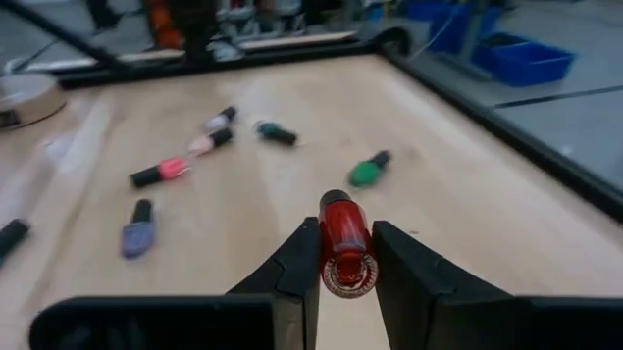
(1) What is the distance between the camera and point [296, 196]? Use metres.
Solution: Somewhere near 0.329 metres.
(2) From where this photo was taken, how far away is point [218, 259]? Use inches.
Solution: Depth: 10.5 inches.
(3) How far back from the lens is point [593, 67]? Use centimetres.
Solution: That's 284.6 centimetres.
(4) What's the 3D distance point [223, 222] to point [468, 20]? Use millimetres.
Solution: Just about 3230 millimetres.
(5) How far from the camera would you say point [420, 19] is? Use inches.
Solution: Point [420, 19] sits about 151.3 inches away.
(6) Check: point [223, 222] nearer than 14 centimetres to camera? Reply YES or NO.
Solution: NO
